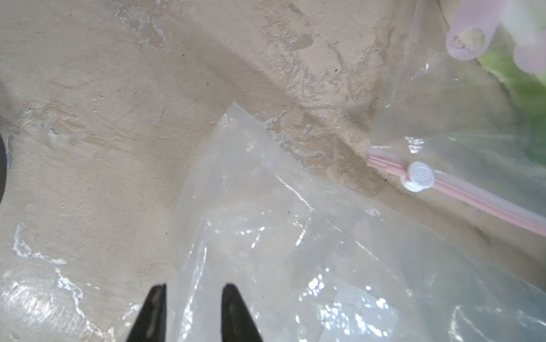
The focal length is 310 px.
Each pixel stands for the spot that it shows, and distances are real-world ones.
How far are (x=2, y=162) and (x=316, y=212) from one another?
20.1 cm

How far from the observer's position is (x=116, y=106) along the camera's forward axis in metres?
0.17

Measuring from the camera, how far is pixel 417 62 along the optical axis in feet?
0.86

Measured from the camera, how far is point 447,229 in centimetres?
28.3

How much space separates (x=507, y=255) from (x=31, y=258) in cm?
35.1

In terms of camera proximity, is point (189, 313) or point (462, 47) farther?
point (462, 47)

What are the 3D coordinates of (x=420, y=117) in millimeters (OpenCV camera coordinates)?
(108, -41, 267)

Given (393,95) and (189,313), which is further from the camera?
(393,95)

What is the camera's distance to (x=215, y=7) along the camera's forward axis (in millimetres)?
191

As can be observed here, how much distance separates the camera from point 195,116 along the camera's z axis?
0.19 m

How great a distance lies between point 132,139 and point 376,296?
0.20 metres

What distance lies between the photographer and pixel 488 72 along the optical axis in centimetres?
29.4

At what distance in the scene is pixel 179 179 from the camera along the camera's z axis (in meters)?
0.19

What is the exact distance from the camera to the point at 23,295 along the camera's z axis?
0.514ft

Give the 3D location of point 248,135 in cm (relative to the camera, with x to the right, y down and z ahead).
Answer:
(-1.8, -2.3, 20.7)

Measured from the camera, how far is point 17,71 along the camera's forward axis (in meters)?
0.14

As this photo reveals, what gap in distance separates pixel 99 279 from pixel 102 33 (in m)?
0.14

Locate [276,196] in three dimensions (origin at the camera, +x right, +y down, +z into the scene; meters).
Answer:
(0.000, 0.015, 0.219)

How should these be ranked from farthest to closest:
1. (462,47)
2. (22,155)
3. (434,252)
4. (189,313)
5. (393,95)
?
1. (434,252)
2. (393,95)
3. (462,47)
4. (189,313)
5. (22,155)

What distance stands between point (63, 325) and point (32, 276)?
3.3 cm

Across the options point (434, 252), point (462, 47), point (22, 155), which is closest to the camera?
point (22, 155)

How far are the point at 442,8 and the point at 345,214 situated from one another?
172mm

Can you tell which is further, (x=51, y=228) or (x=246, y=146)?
(x=246, y=146)
